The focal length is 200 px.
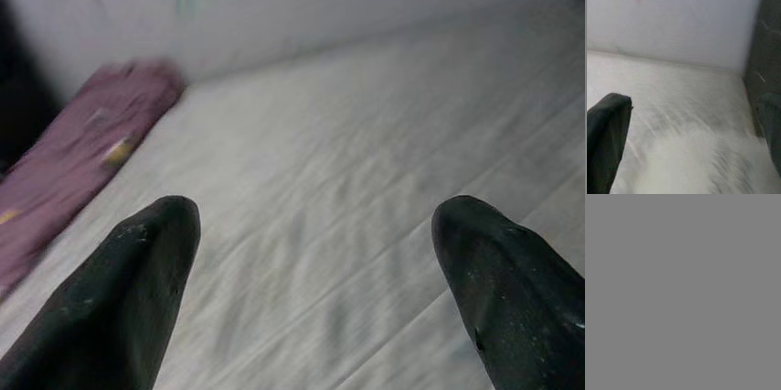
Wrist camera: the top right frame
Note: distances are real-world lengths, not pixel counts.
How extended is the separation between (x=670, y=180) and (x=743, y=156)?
161 mm

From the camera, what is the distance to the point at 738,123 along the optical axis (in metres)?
0.79

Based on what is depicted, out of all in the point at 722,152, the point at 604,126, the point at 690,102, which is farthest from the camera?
the point at 690,102

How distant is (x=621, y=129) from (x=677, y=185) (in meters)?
0.29

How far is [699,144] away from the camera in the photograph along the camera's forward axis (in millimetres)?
456

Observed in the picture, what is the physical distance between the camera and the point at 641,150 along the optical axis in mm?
618

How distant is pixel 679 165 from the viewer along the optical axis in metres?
0.39

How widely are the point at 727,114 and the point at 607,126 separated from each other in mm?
796

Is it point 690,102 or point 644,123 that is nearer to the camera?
point 644,123

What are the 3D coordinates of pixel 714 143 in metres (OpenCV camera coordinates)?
(0.070, 0.105, 0.457)

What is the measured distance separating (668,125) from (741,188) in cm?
41.9

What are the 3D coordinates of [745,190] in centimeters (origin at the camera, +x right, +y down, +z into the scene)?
(10.5, 16.0, 35.1)

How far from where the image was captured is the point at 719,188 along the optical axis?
0.35m

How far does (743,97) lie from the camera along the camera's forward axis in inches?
38.19

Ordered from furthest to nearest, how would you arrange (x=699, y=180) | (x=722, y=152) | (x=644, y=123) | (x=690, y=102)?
1. (x=690, y=102)
2. (x=644, y=123)
3. (x=722, y=152)
4. (x=699, y=180)

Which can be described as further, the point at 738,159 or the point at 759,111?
the point at 738,159

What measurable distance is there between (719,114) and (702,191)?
0.51 m

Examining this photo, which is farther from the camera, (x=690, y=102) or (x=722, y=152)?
(x=690, y=102)

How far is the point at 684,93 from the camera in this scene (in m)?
0.95

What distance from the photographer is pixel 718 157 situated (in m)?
0.41

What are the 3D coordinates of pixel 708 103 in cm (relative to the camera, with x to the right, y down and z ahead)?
(10.9, 2.8, 89.6)

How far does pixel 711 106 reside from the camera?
0.88 meters

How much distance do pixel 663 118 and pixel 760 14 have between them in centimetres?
64.6
